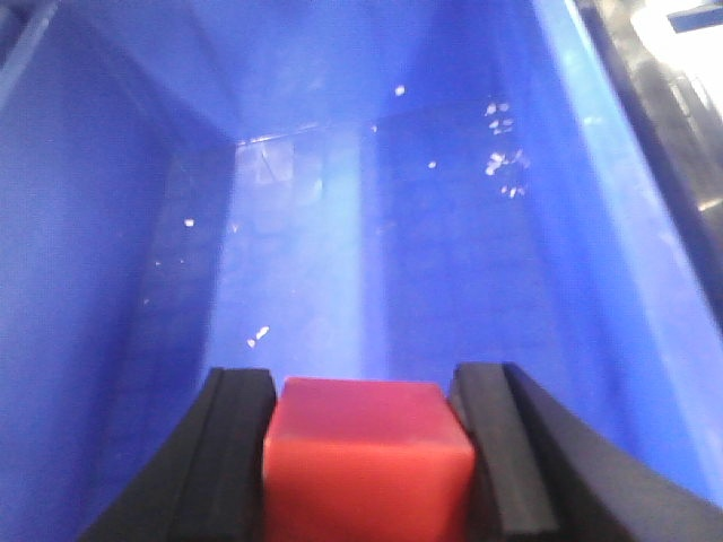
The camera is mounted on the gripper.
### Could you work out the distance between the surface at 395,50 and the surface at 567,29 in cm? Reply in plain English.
Somewhere around 21.9 cm.

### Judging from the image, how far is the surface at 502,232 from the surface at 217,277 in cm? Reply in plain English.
The distance is about 22.7 cm.

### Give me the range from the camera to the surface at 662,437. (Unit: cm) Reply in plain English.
19.0 cm or so.

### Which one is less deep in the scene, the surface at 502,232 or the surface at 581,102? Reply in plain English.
That's the surface at 581,102.

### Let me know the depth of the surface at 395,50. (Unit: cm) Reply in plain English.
It's roughly 47.1 cm from the lens.

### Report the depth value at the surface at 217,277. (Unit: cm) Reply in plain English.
About 45.1 cm from the camera.

